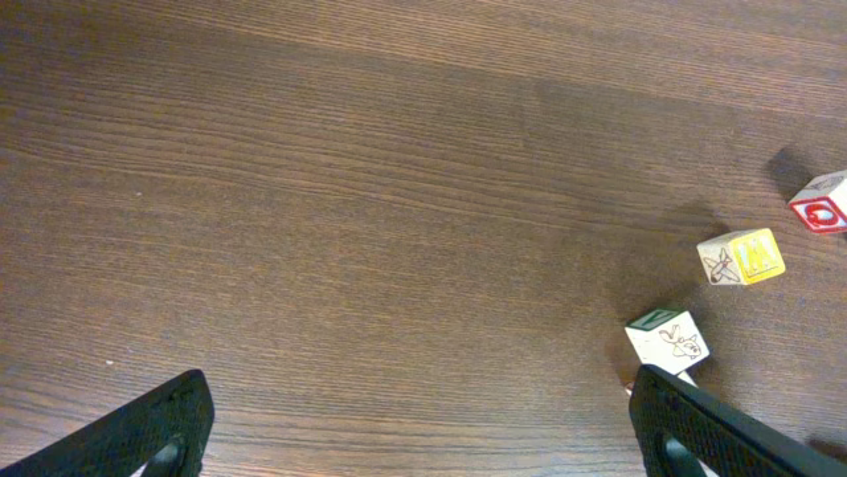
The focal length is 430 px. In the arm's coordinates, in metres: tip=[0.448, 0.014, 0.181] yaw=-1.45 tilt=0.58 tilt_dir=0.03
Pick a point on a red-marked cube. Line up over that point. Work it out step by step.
Red-marked cube: pixel (818, 204)
Where the gripper would land: (407, 325)
Offset right in the image ≈ 0.279 m
Offset up in the image ≈ 0.082 m
Image right, in the arm's axes = (cos(yaw), sin(yaw)) = (cos(-1.45), sin(-1.45)) = (0.121, -0.993)
Image up, in the arm's axes = (-sin(yaw), cos(yaw)) = (0.993, 0.121)
Move = offset right × image right + offset up × image up = 0.279 × (0.121, -0.993) + 0.082 × (0.993, 0.121) = (0.115, -0.267) m
Goal = tip + move = (0.448, 0.014) + (0.115, -0.267) = (0.563, -0.253) m
Distance to move = √(0.115² + (-0.267)²) = 0.291 m
Lined up to begin with (within 0.02 m)? 0.291 ≥ 0.02, so no
